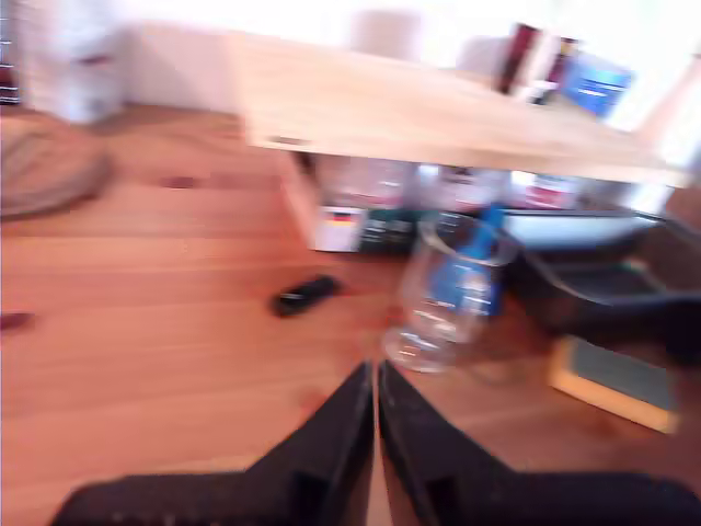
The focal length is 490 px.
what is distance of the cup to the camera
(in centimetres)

roughly 35.2cm

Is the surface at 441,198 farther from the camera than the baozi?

I can't find the baozi in this picture.

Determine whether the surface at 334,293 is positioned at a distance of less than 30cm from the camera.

no

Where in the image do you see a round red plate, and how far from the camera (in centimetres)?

I don't see the round red plate anywhere in the frame.

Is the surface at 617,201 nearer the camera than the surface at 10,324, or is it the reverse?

the surface at 10,324

